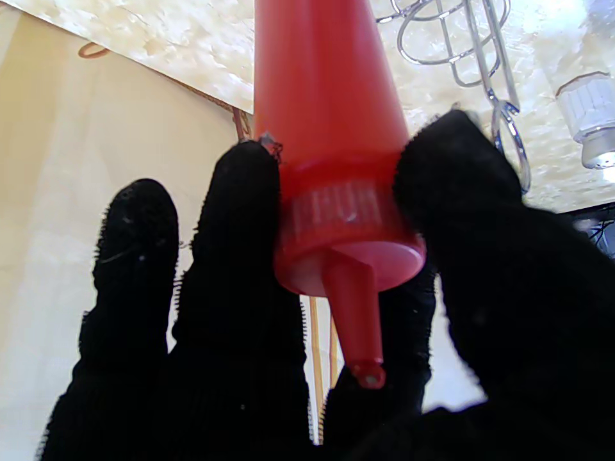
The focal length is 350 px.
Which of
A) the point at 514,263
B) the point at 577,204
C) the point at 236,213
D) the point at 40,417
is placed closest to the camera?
the point at 514,263

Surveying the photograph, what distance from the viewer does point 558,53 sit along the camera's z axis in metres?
0.346

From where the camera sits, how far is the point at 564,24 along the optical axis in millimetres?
313

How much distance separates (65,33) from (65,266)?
0.206 m

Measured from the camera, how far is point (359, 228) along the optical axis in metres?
0.084

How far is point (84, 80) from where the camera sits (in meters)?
0.274

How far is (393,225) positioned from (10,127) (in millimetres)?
271

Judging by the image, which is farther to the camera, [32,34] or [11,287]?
[32,34]

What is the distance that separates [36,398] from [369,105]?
233 millimetres

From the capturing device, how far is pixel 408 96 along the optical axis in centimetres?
40.0

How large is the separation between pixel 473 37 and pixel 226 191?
330 mm

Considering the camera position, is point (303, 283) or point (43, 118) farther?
point (43, 118)

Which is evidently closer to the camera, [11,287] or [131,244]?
[131,244]

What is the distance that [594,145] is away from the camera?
36.4 centimetres

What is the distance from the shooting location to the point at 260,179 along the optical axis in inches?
3.49

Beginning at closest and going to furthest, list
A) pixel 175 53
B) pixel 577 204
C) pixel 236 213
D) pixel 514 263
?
pixel 514 263, pixel 236 213, pixel 175 53, pixel 577 204

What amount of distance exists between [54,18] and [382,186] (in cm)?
32.3

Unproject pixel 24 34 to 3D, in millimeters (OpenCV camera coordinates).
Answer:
(-222, -154, 252)

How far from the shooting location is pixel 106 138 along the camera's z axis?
0.892 ft

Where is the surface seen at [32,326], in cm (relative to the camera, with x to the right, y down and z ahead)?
(-16.7, 5.9, 19.7)

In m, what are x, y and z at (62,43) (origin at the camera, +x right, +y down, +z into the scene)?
(-0.205, -0.157, 0.272)

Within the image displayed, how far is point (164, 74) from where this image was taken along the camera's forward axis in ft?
1.094

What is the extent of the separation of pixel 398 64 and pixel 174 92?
22.5 cm
